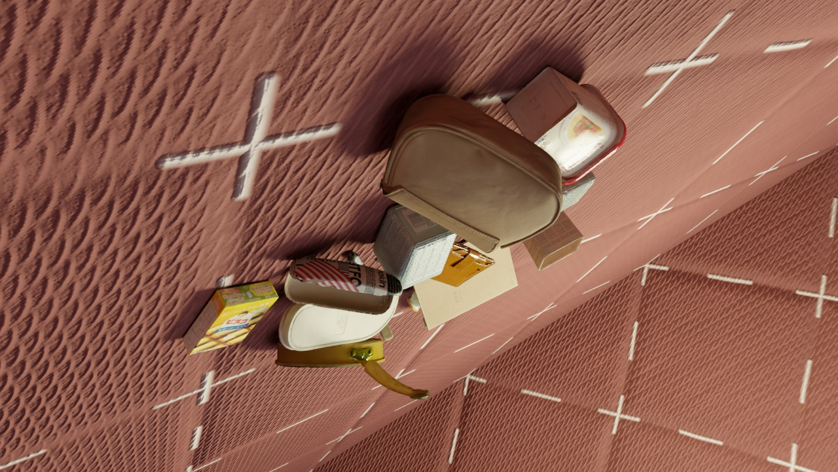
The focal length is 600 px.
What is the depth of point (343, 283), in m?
0.824
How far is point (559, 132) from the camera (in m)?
0.719
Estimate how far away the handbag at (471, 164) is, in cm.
69.2
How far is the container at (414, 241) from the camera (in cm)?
89.3
